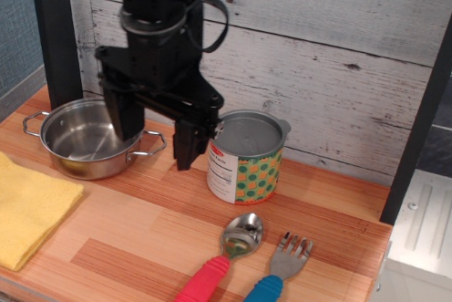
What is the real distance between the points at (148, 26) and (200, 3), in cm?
4.4
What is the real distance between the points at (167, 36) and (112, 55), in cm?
7.0
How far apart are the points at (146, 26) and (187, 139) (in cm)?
7.8
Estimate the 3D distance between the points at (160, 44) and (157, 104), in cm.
5.6
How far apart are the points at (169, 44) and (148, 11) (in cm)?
2.5
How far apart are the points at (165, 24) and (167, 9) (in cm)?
0.8
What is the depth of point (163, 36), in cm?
32.3
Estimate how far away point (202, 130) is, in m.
0.368
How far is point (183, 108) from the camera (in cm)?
37.3
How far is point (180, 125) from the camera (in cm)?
36.2
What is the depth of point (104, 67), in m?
0.392
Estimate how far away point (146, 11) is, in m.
0.319
